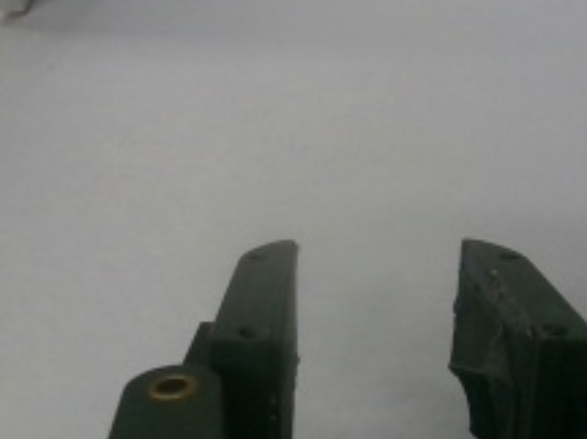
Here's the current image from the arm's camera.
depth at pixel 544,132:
170 mm
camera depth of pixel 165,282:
173 mm
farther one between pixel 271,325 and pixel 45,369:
pixel 45,369
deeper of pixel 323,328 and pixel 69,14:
pixel 69,14
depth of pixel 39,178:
226 mm
